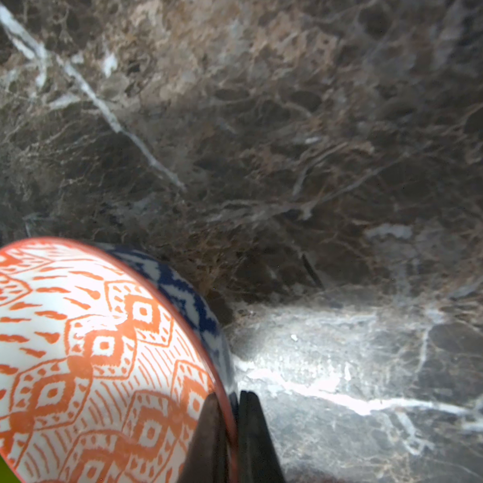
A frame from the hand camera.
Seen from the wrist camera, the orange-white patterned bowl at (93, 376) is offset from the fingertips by 70mm left.
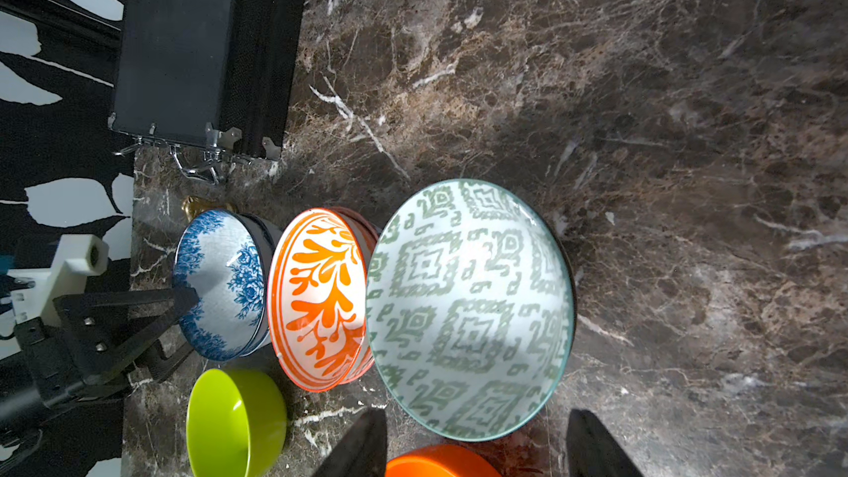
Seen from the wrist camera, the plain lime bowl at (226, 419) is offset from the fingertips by 263mm left.
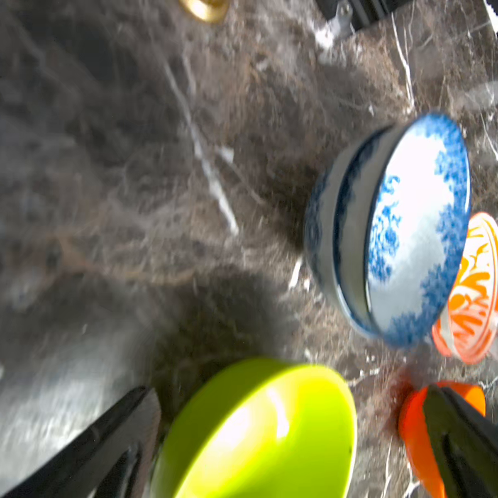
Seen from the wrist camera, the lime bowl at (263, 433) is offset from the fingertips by 17mm left.
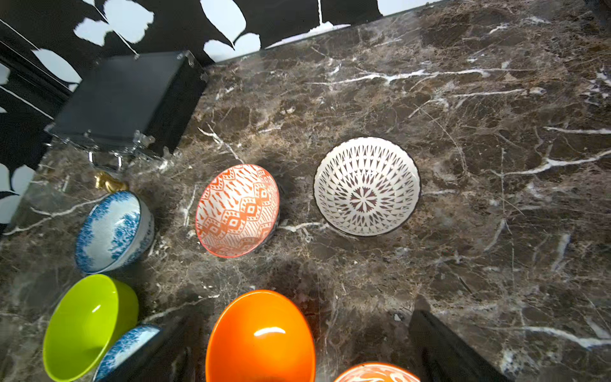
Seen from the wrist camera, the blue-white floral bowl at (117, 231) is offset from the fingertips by 314mm left.
